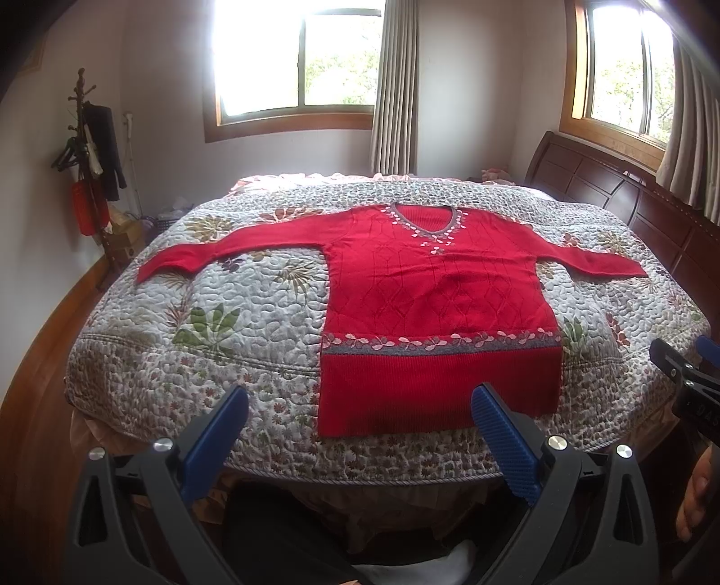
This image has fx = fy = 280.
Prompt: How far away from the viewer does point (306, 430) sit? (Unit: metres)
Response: 0.318 m

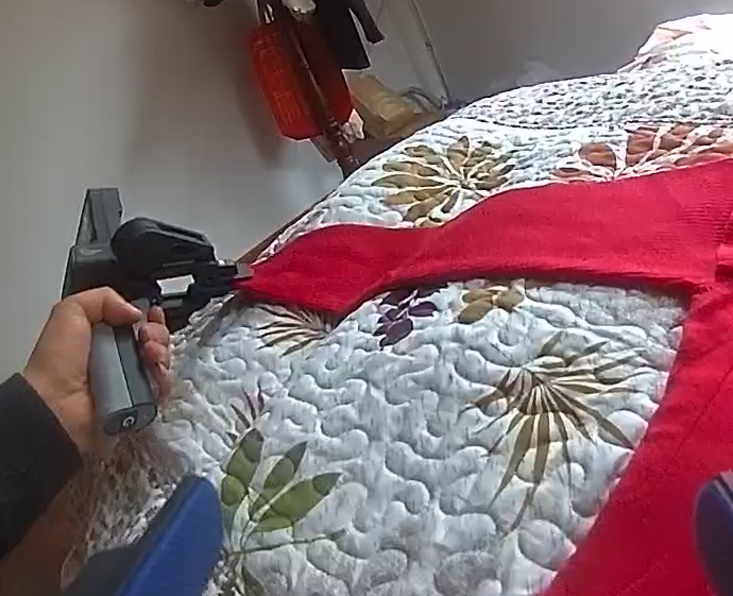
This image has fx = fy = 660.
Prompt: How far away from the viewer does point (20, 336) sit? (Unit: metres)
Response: 2.007 m

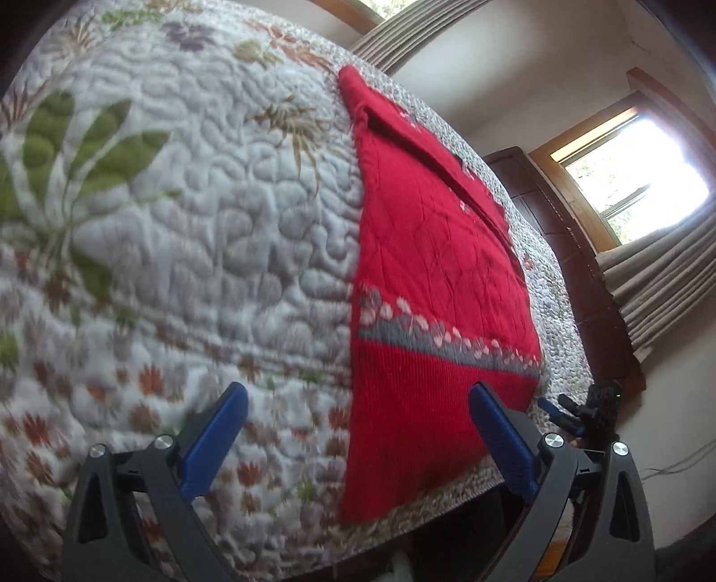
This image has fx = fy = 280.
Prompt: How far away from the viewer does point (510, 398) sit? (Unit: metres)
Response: 0.314 m

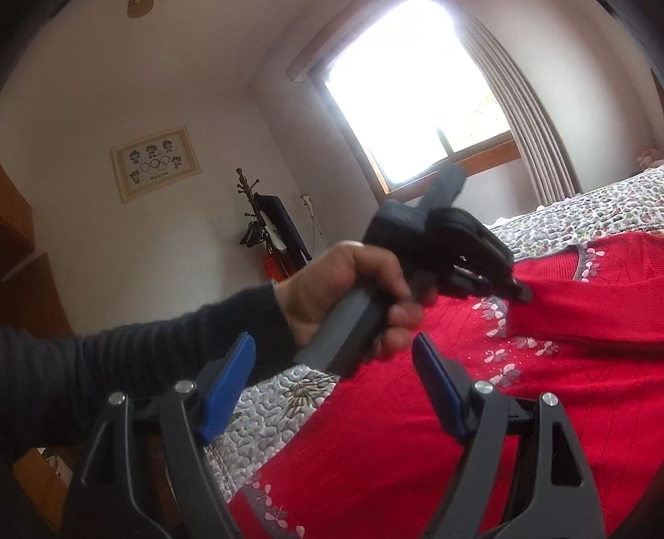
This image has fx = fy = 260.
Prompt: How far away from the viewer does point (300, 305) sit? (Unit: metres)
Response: 0.192 m

